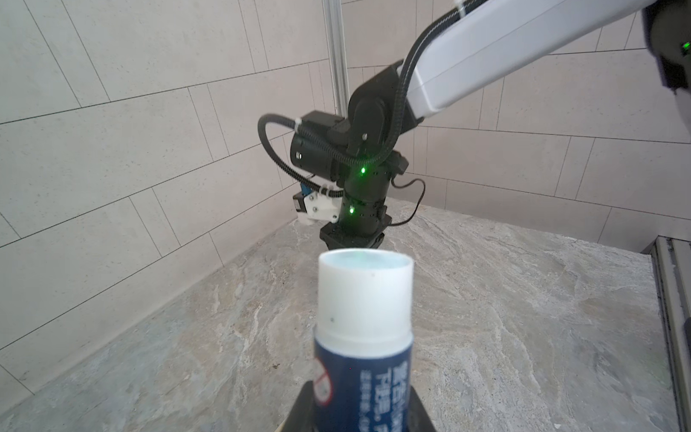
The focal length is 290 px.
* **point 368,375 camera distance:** 6 cm
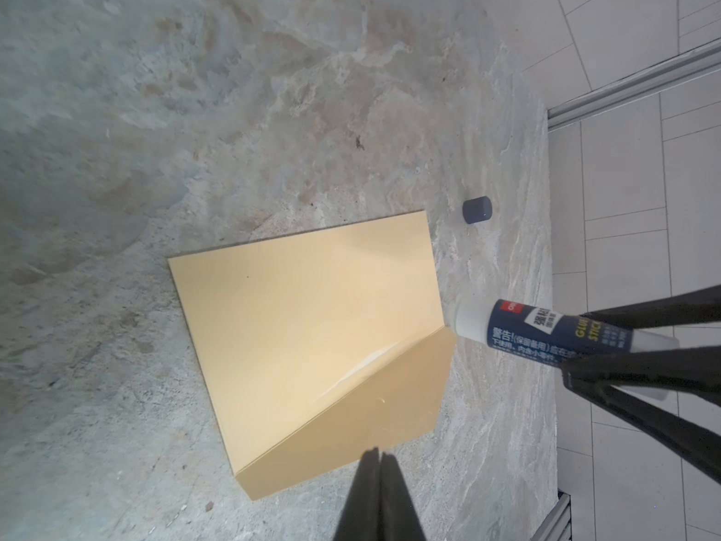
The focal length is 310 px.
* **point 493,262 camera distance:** 40 cm
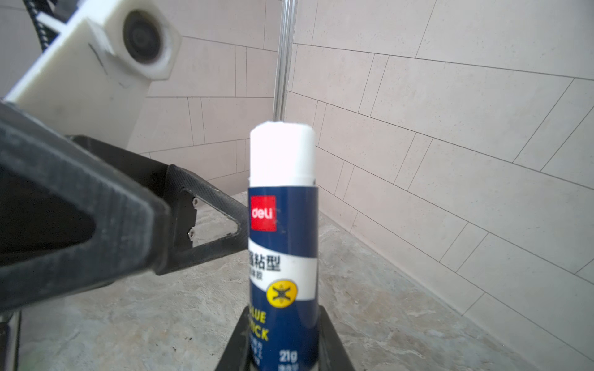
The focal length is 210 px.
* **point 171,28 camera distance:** 12 cm
